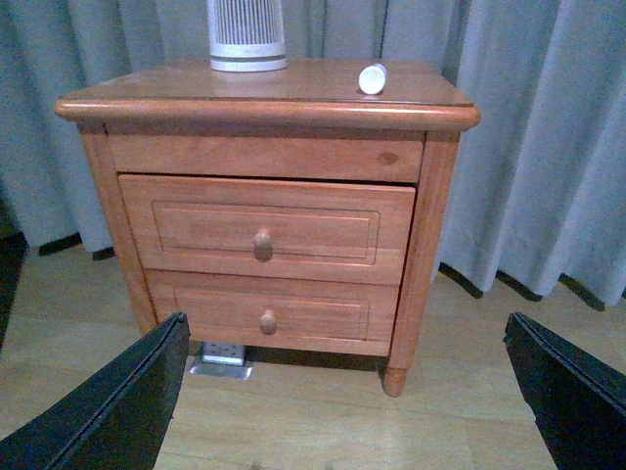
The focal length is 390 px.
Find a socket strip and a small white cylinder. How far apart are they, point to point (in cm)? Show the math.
Socket strip: pixel (222, 351), depth ≈ 71.5 cm
Small white cylinder: pixel (373, 79), depth ≈ 43.4 cm
Gap in the image plane ≈ 44.9 cm
Depth gap = 71.5 - 43.4 = 28.1 cm
Total distance = √(gap in the image plane² + depth gap²) = √(44.9² + 28.1²) = 53.0 cm
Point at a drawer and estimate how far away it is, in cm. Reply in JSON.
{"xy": [263, 230], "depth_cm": 50.9}
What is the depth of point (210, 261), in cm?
54.5
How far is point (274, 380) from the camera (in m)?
0.71
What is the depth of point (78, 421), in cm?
6.3
